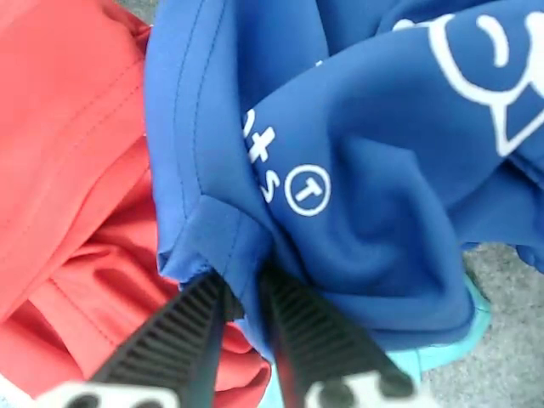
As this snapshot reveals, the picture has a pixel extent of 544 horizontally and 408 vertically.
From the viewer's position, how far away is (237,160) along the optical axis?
11.0cm

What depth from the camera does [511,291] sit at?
199 mm

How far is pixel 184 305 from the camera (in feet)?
0.337

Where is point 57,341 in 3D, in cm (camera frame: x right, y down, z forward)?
(-9.0, 5.8, 16.3)

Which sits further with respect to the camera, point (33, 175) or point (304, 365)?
point (33, 175)

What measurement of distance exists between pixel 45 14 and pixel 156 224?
0.076 meters

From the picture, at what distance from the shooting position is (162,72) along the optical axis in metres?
0.106

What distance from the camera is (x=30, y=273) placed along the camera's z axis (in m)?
0.119

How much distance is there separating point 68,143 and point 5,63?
1.73 inches

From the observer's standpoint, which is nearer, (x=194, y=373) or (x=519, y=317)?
(x=194, y=373)

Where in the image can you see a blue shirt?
(357, 171)

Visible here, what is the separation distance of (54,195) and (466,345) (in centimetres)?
19.7

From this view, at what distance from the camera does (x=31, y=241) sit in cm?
11.8

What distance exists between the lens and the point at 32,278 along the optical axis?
0.391 feet

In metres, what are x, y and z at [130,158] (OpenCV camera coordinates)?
(-0.042, -0.014, 0.115)

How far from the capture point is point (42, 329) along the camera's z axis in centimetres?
16.2

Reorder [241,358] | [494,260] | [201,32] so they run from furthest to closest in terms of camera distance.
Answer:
[494,260], [241,358], [201,32]

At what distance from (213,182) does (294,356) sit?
0.052 m
